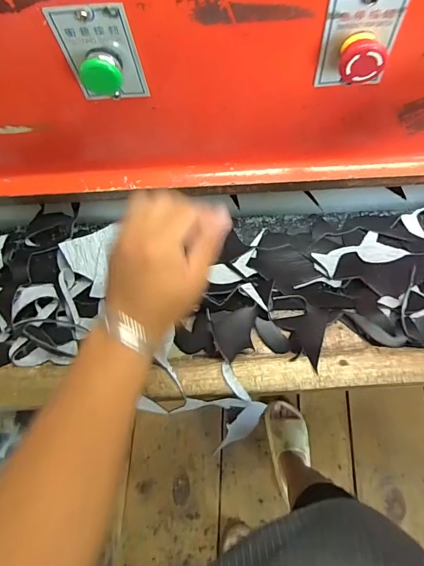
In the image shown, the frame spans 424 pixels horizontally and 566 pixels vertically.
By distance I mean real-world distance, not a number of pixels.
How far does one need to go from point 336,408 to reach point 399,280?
921 mm

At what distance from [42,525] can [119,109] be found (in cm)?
51.3

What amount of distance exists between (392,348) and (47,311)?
0.406 m

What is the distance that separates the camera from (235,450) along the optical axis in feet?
4.119

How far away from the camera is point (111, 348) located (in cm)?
30.3

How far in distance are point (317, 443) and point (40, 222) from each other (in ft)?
3.547

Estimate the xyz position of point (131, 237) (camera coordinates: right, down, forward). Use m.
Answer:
(-0.059, -0.035, 0.280)

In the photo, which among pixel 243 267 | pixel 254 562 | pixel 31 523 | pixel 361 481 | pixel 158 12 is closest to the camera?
pixel 158 12

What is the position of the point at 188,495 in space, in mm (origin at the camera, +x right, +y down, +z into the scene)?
(-61, 584, 1214)

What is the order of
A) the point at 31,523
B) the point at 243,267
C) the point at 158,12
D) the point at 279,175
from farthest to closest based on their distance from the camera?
the point at 243,267, the point at 279,175, the point at 31,523, the point at 158,12

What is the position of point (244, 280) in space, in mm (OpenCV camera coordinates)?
(42, -7, 485)

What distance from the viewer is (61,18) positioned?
0.259m

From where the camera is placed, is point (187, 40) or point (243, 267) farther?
point (243, 267)

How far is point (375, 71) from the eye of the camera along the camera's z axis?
275 millimetres

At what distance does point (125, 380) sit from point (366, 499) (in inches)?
44.42

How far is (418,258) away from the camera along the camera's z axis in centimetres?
47.6

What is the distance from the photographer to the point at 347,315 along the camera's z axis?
0.459 metres

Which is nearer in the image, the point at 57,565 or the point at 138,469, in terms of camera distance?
the point at 57,565

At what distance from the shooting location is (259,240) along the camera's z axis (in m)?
0.518

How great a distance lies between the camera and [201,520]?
46.75 inches

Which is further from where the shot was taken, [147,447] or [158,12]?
[147,447]

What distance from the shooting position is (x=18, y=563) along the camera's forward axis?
0.273 meters

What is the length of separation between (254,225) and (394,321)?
0.703 ft
